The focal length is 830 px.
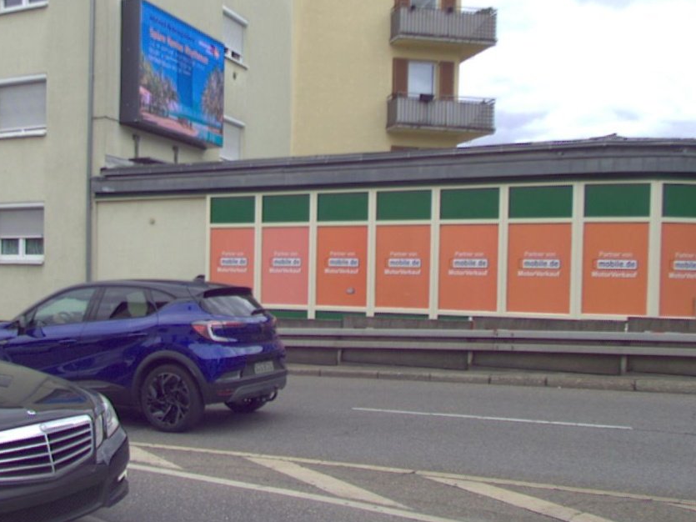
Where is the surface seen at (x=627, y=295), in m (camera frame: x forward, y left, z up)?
(14.54, -4.45, -0.57)

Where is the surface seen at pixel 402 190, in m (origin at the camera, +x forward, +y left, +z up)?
(15.60, -0.92, 1.24)

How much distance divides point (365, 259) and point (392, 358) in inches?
106

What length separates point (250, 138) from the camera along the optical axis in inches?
980

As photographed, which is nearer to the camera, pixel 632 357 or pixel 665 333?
pixel 632 357

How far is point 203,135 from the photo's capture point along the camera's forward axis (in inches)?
825

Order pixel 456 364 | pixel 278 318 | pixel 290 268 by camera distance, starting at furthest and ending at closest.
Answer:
pixel 290 268
pixel 456 364
pixel 278 318

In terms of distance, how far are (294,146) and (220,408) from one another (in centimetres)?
2055

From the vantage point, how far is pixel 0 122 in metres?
18.9

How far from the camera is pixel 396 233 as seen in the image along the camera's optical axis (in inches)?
615

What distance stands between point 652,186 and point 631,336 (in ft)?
10.5

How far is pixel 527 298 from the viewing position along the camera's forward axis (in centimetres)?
1488

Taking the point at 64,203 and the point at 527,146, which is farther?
the point at 64,203

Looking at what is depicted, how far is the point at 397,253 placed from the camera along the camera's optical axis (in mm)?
15605

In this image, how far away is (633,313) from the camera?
14509 millimetres

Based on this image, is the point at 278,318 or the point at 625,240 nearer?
the point at 278,318

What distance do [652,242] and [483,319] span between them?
3298 millimetres

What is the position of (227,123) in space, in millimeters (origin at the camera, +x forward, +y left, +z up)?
(23637, 3455, 3806)

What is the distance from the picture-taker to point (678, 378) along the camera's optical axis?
12.1 m

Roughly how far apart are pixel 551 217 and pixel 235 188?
5.88 metres

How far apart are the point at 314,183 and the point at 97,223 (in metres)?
5.24

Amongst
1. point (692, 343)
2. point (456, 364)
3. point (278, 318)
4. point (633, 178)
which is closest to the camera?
point (278, 318)

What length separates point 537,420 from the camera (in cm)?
942
